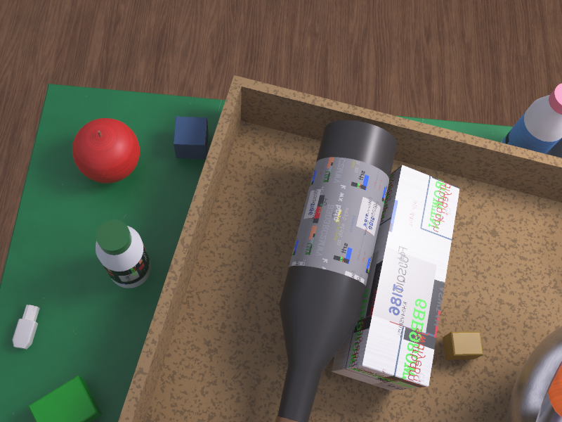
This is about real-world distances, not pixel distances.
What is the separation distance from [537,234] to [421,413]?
243 millimetres

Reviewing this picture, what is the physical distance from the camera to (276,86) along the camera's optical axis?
0.681m

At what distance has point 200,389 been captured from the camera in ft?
2.064

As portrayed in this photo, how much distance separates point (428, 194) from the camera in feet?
2.091

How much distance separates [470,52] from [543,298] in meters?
1.425

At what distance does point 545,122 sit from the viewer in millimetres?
655

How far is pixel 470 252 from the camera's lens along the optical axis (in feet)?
2.304

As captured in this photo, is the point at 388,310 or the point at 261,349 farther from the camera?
the point at 261,349

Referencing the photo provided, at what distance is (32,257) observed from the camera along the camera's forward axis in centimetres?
67.1

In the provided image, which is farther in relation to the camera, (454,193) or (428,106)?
(428,106)

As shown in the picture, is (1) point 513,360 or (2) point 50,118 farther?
(2) point 50,118

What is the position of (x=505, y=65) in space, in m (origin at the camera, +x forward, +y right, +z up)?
(1.945, 0.684, 0.442)

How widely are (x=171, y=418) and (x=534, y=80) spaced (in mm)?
1687

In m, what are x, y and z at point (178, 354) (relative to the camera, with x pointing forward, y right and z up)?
(0.640, -0.103, -0.143)

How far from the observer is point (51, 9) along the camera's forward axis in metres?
1.913

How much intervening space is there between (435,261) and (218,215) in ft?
0.777

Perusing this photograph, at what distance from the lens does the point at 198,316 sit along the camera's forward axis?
25.83 inches
